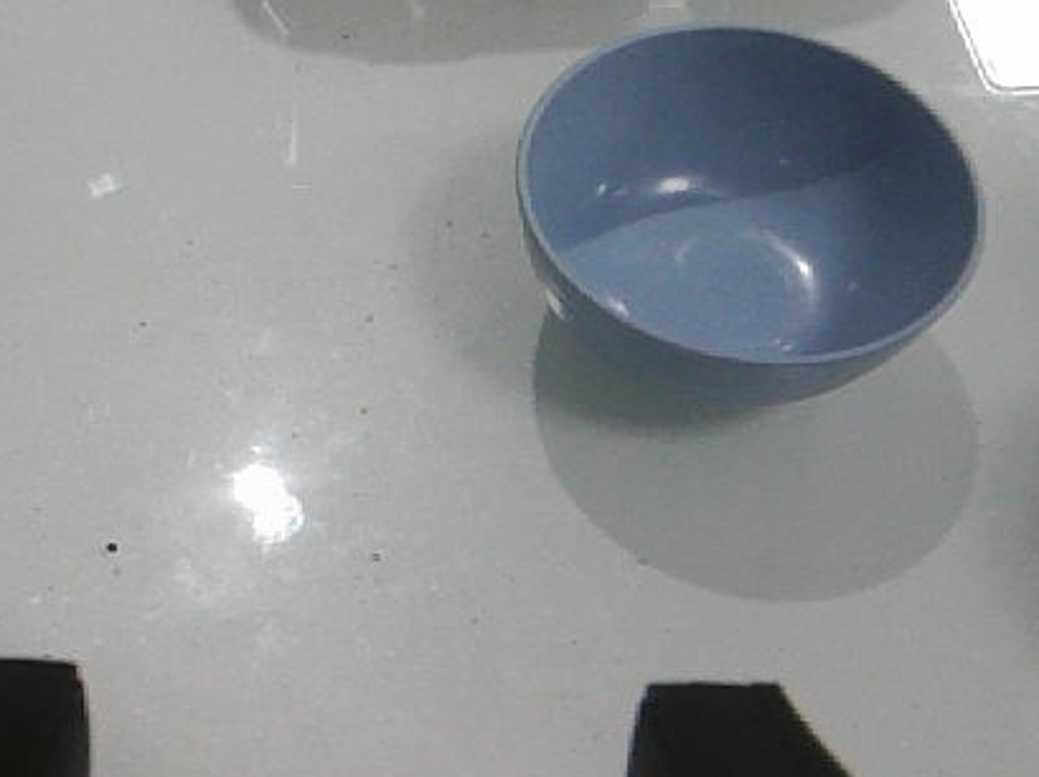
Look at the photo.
The width across the blue bowl works out to 13.1 cm.
